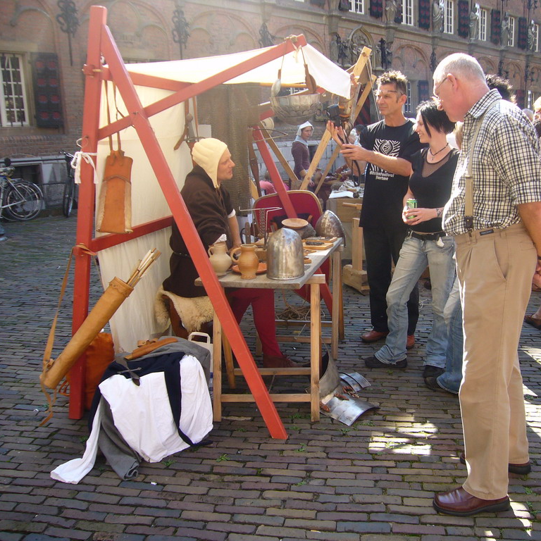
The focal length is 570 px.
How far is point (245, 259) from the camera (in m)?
3.639
